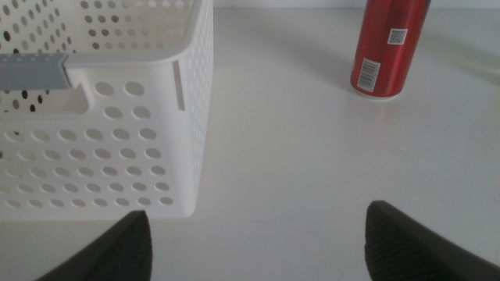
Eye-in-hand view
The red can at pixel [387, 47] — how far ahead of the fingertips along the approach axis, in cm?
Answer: 23.7 cm.
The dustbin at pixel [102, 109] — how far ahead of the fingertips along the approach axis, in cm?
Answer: 9.7 cm.
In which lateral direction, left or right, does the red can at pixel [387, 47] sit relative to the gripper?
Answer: Right.
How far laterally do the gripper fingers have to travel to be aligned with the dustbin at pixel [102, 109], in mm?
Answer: 89 mm left.
